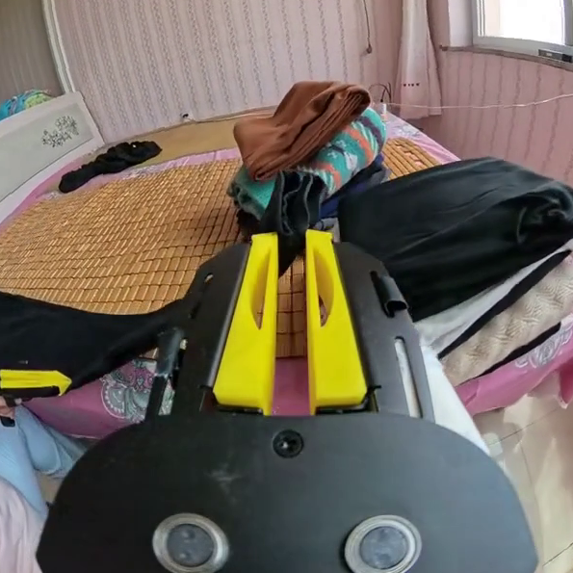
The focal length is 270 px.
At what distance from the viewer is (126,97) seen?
1491 mm

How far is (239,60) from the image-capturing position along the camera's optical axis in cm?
137.8

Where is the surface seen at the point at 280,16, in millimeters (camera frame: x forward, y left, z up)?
(1154, 46, 1701)

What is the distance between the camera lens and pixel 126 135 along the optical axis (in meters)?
1.720

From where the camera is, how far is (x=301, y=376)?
1.166 ft

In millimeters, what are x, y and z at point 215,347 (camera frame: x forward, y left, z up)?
(73, 19, -17)

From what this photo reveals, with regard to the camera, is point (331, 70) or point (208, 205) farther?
point (331, 70)

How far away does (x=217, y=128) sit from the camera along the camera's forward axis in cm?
136.4

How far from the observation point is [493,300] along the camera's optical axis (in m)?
0.195

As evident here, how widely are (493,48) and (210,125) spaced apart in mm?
1745

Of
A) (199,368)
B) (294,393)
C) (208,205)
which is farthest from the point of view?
(208,205)

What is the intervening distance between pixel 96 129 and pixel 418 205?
2.440m

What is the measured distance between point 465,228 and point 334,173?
27.2 centimetres

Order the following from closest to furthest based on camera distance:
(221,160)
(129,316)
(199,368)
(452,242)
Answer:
(199,368) < (452,242) < (129,316) < (221,160)

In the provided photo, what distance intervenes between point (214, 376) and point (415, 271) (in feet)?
0.715

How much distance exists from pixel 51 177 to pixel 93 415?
1737mm

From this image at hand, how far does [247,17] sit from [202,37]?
0.340 meters

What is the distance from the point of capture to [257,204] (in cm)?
45.2

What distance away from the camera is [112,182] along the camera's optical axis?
101.3cm

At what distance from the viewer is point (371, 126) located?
43.1 cm

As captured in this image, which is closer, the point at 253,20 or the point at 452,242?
the point at 452,242

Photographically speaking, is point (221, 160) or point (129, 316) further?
point (221, 160)

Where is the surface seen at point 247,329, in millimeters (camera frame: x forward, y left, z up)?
(78, 11, -13)
